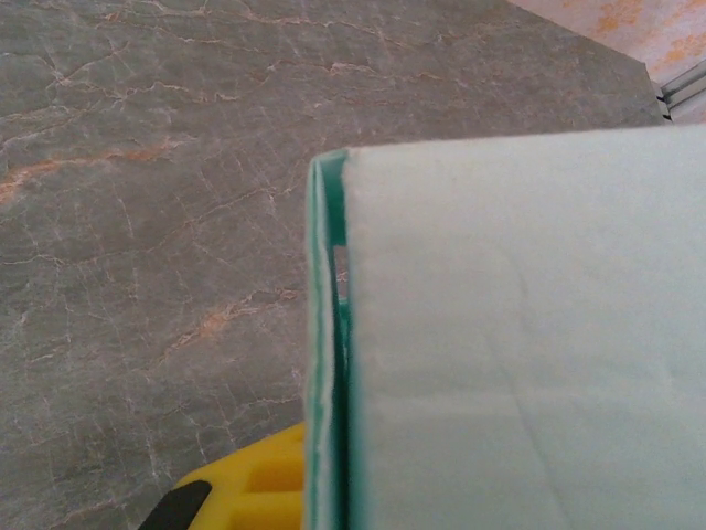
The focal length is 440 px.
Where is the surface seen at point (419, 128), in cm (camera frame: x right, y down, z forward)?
(5.6, -10.7, 33.8)

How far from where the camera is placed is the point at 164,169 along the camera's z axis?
9.34 inches

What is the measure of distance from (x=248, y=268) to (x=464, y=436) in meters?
0.20

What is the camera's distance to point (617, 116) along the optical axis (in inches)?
19.44

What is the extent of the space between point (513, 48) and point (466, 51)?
0.07 meters

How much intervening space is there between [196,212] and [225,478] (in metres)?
0.20

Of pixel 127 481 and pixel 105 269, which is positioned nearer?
pixel 127 481

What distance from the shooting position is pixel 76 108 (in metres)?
0.23

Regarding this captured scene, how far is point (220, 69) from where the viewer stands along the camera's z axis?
0.27 metres

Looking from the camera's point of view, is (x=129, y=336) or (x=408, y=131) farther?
(x=408, y=131)

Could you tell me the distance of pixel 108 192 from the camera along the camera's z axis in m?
0.22

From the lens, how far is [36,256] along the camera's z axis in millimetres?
198

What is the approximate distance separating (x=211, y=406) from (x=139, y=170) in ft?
0.42

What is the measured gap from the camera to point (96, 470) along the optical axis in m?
0.18

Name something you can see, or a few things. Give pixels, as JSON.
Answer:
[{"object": "paper box", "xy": [519, 331]}]

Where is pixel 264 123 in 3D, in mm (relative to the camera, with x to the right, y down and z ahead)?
(-53, -91, 275)

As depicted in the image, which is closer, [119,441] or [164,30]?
[119,441]

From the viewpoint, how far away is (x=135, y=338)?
20.7cm
